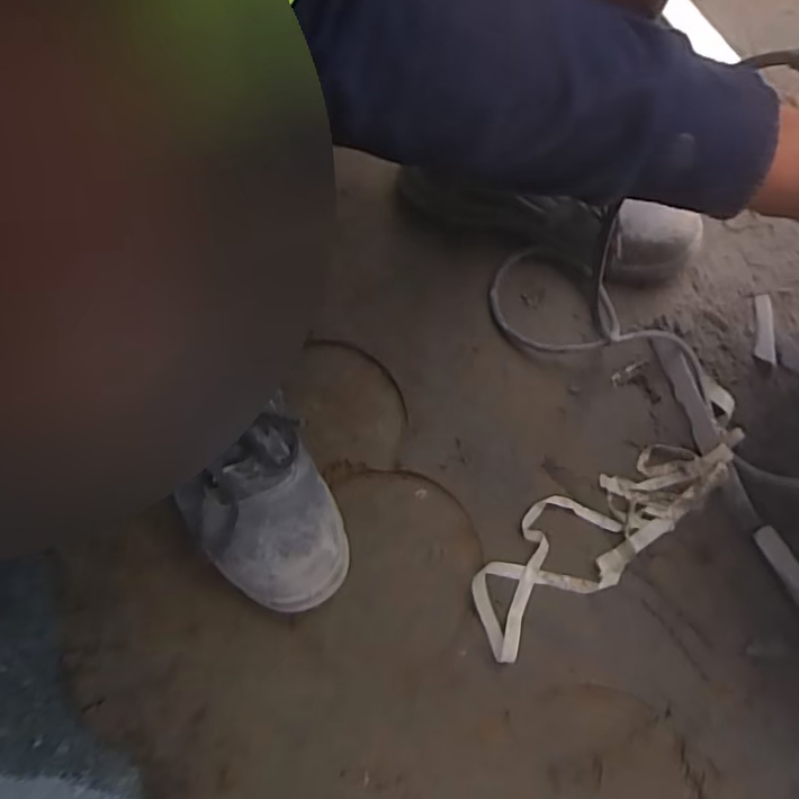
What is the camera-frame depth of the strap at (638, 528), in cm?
54.3
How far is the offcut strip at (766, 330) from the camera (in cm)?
61.9
